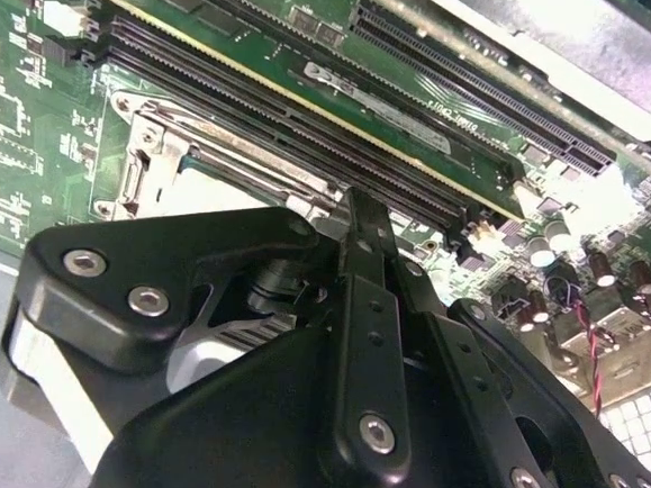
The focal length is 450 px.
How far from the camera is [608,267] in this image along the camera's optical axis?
16.4 cm

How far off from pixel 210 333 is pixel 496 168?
10.1 centimetres

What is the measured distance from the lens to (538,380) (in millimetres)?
100

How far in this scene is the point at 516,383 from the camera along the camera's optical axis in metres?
0.10

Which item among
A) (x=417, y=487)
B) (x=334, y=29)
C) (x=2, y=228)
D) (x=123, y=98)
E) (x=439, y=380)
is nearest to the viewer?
(x=417, y=487)

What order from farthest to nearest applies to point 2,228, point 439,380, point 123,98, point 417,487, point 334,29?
point 2,228 → point 123,98 → point 334,29 → point 439,380 → point 417,487

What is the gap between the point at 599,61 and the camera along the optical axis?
6.2cm

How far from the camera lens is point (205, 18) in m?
0.12

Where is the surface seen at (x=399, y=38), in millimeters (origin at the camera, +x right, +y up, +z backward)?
(20, 56, -121)

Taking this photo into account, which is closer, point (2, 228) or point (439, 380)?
point (439, 380)

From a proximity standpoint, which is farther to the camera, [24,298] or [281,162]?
[281,162]

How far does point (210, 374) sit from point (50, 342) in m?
0.03

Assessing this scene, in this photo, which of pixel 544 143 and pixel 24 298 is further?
pixel 544 143

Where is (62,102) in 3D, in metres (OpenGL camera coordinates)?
(-0.098, 0.052, -0.164)

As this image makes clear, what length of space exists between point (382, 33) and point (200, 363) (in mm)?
191

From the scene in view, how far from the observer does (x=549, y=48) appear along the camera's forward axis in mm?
62

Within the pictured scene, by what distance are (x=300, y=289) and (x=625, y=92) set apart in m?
0.08

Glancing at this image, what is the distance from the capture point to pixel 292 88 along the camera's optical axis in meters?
0.11

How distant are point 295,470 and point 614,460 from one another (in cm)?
6.2

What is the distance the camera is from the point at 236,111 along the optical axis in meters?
0.15

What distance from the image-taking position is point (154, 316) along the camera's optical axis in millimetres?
69

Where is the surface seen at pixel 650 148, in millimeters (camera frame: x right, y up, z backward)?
(52, 15, -70)

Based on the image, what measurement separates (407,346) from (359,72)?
0.09m
